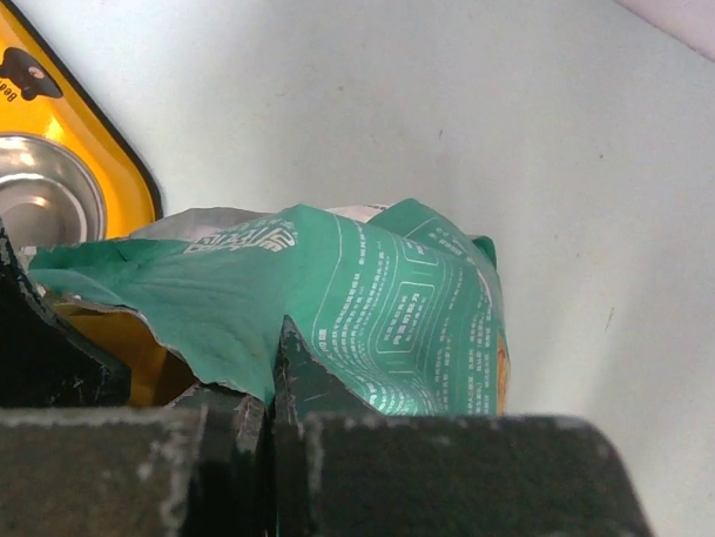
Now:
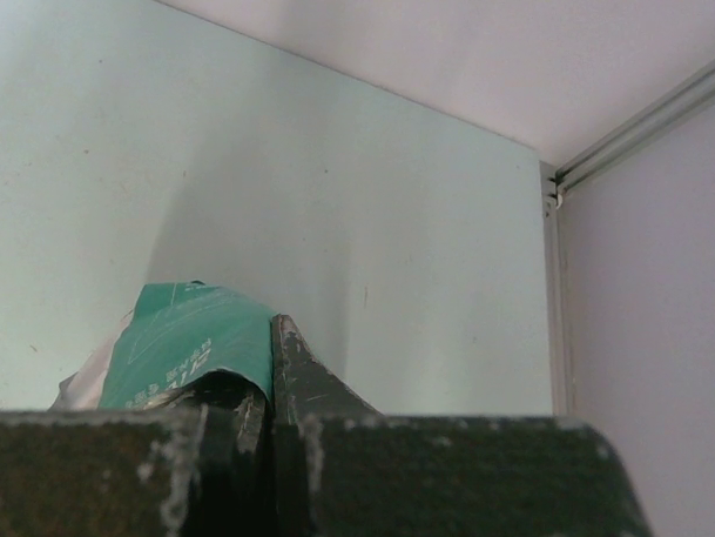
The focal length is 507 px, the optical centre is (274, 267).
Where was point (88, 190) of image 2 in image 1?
[336, 135]
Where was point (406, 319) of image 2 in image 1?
[648, 354]
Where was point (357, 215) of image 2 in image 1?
[624, 219]
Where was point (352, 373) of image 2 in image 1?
[571, 400]
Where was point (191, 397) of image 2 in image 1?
on the gripper
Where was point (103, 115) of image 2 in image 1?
[365, 45]
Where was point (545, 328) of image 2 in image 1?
out of view
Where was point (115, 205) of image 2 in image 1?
[362, 157]
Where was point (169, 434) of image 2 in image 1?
on the gripper
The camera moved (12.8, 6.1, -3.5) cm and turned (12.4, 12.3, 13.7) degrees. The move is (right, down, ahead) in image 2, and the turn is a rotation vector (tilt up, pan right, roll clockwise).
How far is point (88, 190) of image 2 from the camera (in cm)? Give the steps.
Same point in image 1: (336, 135)
Lens distortion: small
Corrected for the turn = (336, 135) rotated by (-12.4, -12.3, -13.7) degrees = (208, 249)
Disparity in x = 208 − 88 = 120 px
Pixels from centre = 208 − 274 = -66 px
Depth = (focal length × move right − pixels from centre × move ahead) / disparity = (507 × 12.8 − (-66) × (-3.5)) / 120 = (6489.6 − 231) / 120 = 6258.6 / 120 = 52.2 cm
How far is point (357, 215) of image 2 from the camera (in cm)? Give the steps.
Same point in image 1: (624, 219)
Lens distortion: small
Corrected for the turn = (624, 219) rotated by (-12.4, -12.3, -13.7) degrees = (474, 268)
Disparity in x = 474 − 357 = 117 px
Pixels from centre = 474 − 274 = 200 px
Depth = (focal length × move right − pixels from centre × move ahead) / disparity = (507 × 12.8 − 200 × (-3.5)) / 117 = (6489.6 − (-700)) / 117 = 7189.6 / 117 = 61.4 cm
